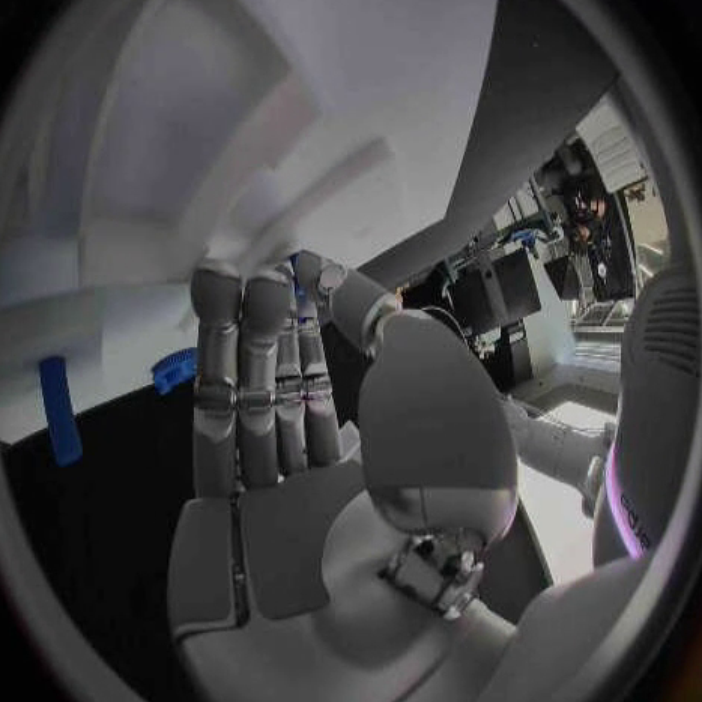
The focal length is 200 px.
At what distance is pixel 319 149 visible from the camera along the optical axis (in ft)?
0.196

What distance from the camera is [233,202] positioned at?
61mm

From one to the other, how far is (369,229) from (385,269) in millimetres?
206

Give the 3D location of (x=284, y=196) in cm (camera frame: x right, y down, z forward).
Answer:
(-2.8, -5.3, 7.3)

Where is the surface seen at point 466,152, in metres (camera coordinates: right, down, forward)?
(0.077, -0.103, 0.095)

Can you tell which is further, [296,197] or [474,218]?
[474,218]

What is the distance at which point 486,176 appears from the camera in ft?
0.434

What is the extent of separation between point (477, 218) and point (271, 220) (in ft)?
1.010

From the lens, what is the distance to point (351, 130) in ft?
0.186

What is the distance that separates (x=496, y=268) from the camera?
2.892 ft

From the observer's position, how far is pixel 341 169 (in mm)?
74

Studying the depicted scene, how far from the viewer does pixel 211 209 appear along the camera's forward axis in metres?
0.057

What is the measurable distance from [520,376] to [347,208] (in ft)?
10.871

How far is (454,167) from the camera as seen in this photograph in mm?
104

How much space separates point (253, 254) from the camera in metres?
0.100

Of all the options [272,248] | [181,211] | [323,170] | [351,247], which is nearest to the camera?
[181,211]

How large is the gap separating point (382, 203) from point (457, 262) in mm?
1142

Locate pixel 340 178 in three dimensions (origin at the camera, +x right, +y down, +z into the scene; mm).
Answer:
(-4, -63, 79)

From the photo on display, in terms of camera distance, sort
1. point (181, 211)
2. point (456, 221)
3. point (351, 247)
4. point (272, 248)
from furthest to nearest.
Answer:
point (456, 221) > point (351, 247) > point (272, 248) > point (181, 211)

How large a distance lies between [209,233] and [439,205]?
0.180 m

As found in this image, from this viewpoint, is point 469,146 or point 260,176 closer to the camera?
point 260,176

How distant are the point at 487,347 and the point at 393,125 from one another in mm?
2226

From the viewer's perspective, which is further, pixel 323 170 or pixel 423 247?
pixel 423 247
